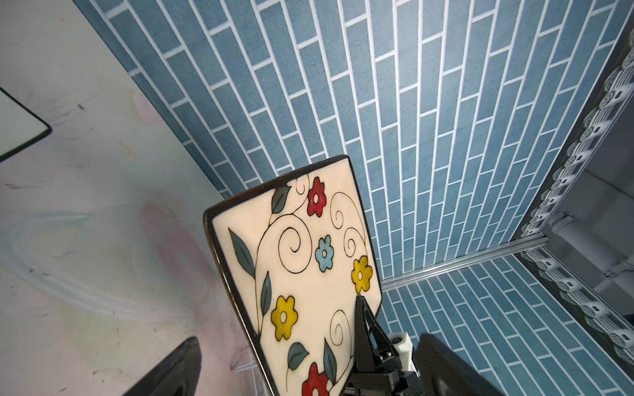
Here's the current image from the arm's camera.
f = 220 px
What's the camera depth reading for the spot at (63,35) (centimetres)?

26.3 centimeters

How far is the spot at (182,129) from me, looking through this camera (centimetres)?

43.0 centimeters

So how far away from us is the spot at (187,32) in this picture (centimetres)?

33.8 centimeters

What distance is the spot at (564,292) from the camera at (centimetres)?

72.9 centimeters

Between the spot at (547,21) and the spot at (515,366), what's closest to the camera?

The spot at (547,21)

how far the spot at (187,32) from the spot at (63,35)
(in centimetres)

14.2 centimeters

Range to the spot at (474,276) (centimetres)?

84.8 centimeters

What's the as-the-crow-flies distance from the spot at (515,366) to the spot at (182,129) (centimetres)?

106.3 centimeters

